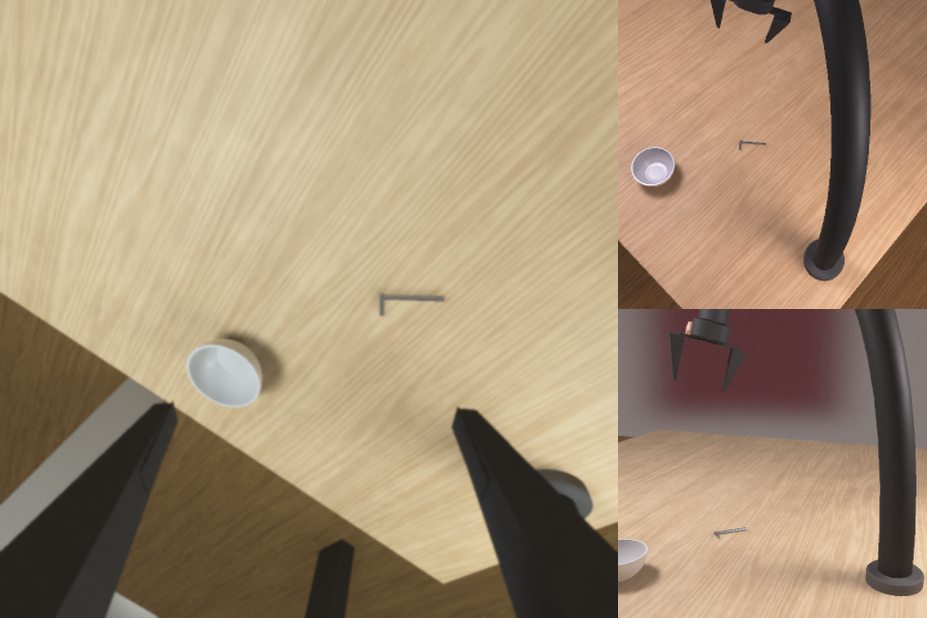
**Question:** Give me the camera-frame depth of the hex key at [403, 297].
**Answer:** Roughly 15.9 inches.

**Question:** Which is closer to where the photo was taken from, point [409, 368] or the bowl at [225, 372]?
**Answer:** Looks like point [409, 368].

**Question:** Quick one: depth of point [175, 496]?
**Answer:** I'd say 96.6 inches.

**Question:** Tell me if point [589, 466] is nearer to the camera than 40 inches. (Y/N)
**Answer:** Y.

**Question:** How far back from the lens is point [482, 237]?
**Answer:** Around 14.2 inches.

